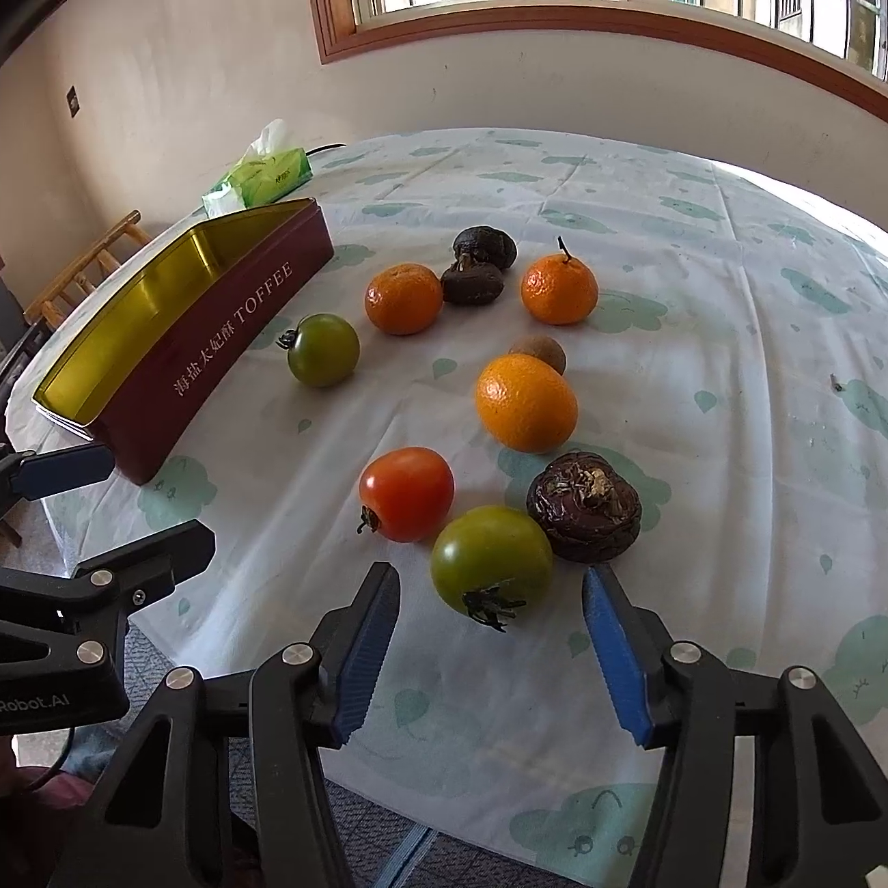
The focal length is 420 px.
How wide is the green tomato where the fingers would close on it?
A) 0.8 inches B) 4.3 inches C) 2.4 inches D) 1.4 inches
D) 1.4 inches

Looking at this photo, what's the depth of the green tomato?
A) 4.4 inches B) 6.6 inches C) 9.8 inches D) 3.0 inches
A) 4.4 inches

